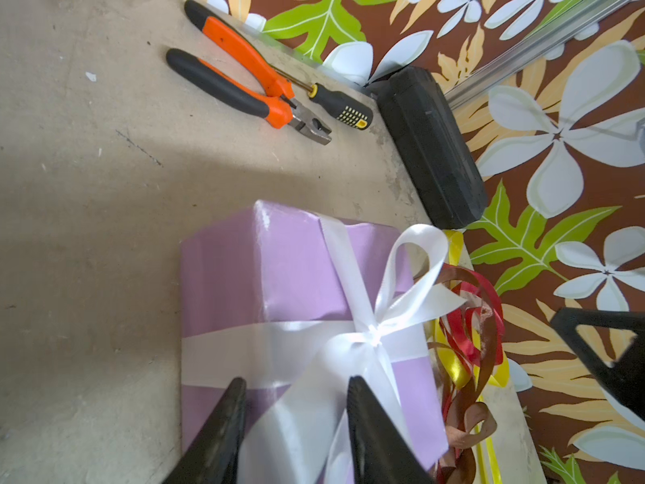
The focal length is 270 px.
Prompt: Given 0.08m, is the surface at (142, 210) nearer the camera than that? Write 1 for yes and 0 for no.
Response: 0

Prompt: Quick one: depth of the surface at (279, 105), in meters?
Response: 0.24

